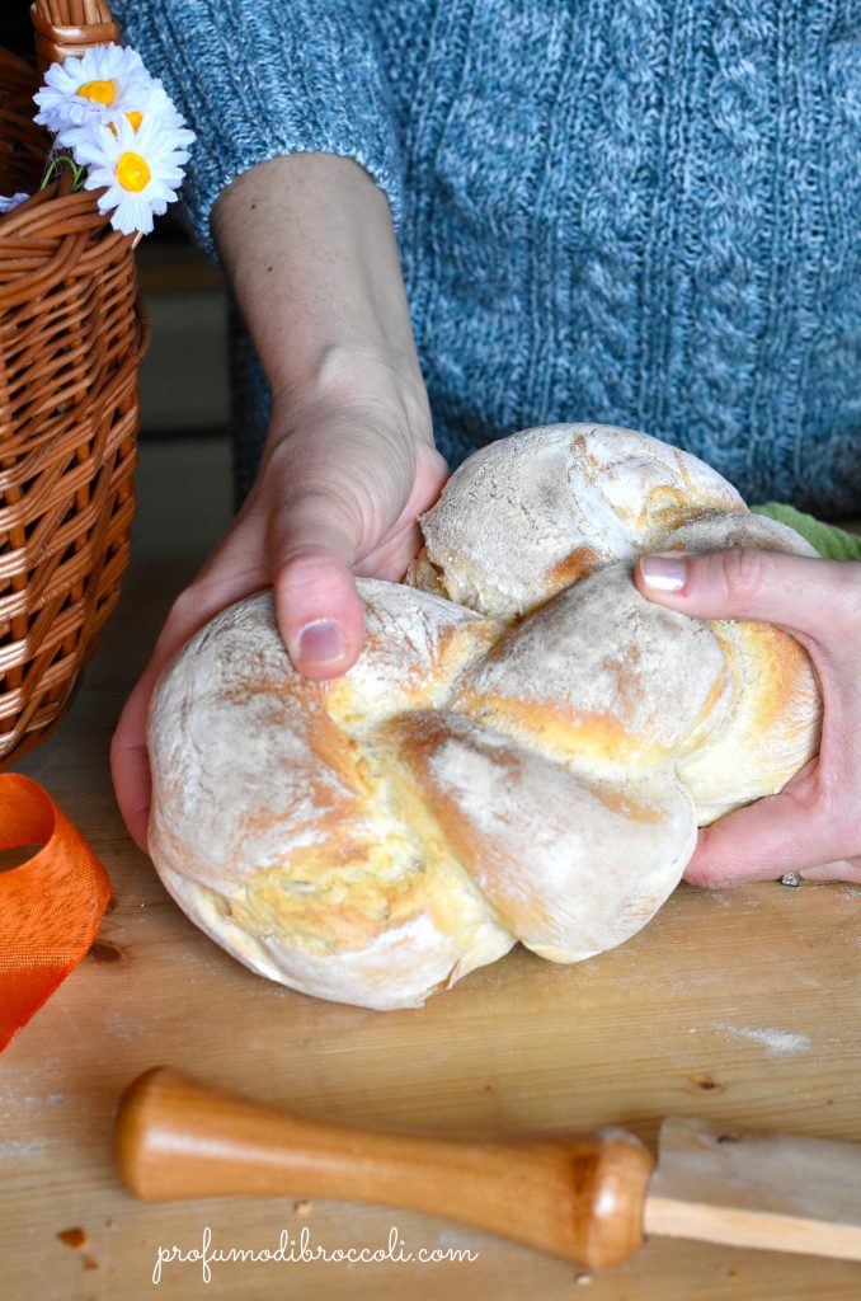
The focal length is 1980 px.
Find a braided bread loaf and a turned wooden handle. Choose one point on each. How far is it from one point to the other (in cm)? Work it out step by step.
Braided bread loaf: pixel (481, 732), depth ≈ 60.5 cm
Turned wooden handle: pixel (384, 1169), depth ≈ 54.9 cm
Difference across the image ≈ 12.2 cm
Depth difference = 60.5 - 54.9 = 5.6 cm
Distance = √(difference across the image² + depth difference²) = √(12.2² + 5.6²) = 13.4 cm
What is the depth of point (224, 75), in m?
0.761
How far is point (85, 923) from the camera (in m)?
0.649
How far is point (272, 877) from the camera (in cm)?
59.5
